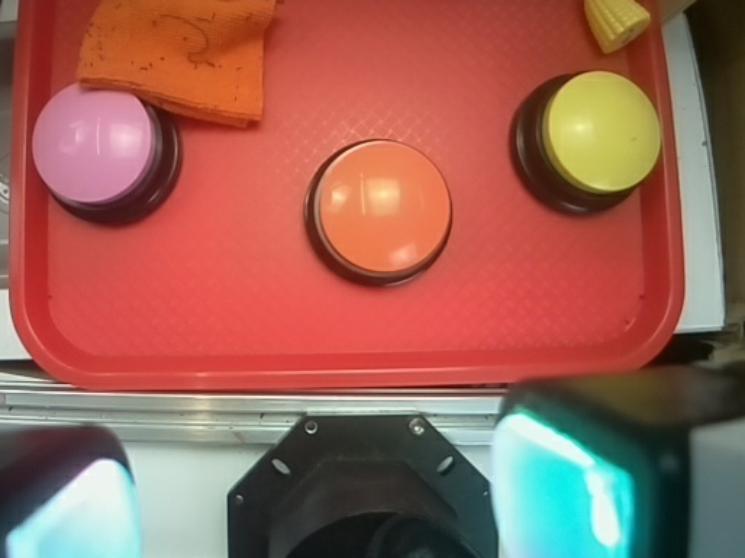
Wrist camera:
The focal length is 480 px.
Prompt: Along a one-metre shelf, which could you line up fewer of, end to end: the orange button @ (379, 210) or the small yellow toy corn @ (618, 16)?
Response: the orange button

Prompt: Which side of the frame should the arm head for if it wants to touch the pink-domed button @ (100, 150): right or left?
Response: left

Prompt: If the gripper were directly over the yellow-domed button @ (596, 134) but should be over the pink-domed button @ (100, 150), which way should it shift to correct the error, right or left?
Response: left

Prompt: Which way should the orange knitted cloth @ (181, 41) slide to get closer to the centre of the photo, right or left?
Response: right

